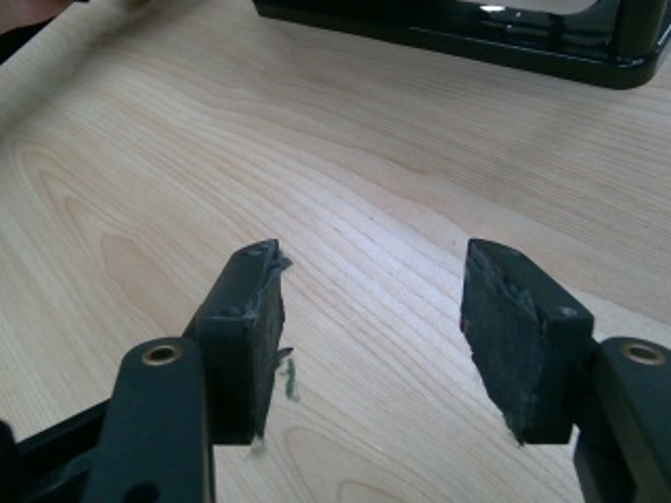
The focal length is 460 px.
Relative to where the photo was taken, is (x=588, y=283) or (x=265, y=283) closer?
(x=265, y=283)

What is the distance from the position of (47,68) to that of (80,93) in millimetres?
82

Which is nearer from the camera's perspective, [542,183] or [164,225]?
[542,183]

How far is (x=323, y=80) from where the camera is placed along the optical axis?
0.911ft

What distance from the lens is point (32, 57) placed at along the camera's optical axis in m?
0.441

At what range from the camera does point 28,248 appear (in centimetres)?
29.4

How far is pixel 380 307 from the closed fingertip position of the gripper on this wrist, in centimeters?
8.3

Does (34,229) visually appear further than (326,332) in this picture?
Yes

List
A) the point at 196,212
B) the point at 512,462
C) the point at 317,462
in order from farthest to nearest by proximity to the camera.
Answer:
the point at 196,212, the point at 317,462, the point at 512,462

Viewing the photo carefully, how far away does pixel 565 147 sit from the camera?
20.1 centimetres

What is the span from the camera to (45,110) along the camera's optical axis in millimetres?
377

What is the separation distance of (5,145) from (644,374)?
0.453 meters

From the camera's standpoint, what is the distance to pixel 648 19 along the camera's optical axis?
0.604 ft

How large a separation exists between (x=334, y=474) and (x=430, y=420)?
0.041 m

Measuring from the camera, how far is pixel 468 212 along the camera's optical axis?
0.658 feet

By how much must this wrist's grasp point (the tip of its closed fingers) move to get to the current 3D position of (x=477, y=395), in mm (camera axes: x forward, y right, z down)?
(51, 42, 43)

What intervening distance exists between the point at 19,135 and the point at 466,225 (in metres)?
0.371

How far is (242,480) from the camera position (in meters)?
0.177

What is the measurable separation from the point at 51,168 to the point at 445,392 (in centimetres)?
31.7

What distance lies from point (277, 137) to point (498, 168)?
126mm

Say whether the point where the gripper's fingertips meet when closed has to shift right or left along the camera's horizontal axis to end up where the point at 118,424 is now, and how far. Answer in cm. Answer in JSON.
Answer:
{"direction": "left", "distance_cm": 3.6}

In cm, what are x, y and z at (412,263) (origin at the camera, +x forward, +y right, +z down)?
(19.8, 3.3, 0.5)

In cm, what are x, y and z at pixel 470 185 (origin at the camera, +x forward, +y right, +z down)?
(20.8, 6.2, -3.0)

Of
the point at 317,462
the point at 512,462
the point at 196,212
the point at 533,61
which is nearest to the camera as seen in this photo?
the point at 512,462

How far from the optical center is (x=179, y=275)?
9.40 inches

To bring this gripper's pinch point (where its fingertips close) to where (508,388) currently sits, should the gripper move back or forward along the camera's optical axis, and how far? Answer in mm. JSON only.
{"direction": "back", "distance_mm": 27}

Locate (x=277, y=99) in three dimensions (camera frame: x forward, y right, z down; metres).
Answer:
(0.283, -0.036, -0.095)
